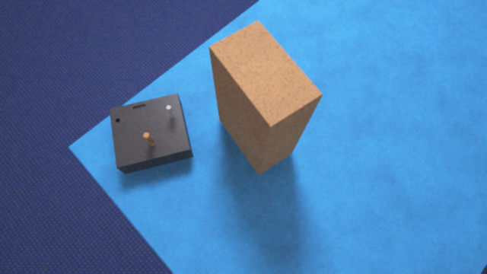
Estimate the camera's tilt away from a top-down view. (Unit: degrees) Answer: 21
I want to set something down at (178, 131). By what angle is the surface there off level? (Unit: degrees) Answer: 0
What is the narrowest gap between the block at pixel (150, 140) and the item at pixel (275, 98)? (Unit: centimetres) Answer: 6.3
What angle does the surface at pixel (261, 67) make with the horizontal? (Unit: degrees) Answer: 0
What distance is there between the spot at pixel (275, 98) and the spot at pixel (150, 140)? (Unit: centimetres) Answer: 24.2
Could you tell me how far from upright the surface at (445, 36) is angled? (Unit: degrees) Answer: 90
